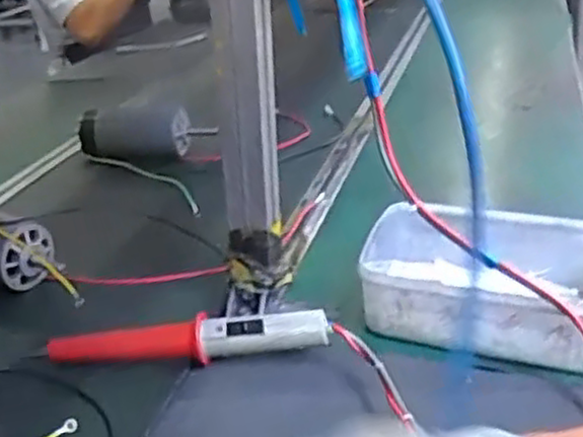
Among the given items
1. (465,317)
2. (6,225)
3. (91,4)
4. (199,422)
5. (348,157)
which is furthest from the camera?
(91,4)

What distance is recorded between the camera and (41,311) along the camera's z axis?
75.0 cm

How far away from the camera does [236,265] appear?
0.702 metres

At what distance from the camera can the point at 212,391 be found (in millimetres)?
611

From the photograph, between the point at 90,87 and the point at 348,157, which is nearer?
the point at 348,157

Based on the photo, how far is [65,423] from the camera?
578 millimetres

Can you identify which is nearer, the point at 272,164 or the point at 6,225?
the point at 272,164

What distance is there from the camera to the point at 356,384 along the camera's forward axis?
0.629 meters

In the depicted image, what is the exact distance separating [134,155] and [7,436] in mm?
623

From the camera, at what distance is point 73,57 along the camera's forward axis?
2008 millimetres

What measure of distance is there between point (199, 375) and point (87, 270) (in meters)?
0.275

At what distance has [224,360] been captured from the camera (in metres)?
0.639

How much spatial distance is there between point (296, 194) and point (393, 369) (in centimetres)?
45.8

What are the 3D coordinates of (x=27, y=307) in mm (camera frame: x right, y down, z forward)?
(-280, 96, 764)

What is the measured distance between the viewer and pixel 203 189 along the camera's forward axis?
1.030m

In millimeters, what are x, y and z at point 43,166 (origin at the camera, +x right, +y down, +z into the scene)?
(-391, -82, 1132)

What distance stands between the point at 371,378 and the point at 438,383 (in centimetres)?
5.5

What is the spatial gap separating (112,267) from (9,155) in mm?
788

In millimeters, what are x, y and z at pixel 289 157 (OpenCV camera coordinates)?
(-5, -89, 1097)

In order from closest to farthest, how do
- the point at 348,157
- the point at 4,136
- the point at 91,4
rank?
the point at 348,157 → the point at 4,136 → the point at 91,4

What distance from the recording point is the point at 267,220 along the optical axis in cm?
69.9

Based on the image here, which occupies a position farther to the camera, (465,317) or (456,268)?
(456,268)

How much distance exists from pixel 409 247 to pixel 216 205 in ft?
0.960
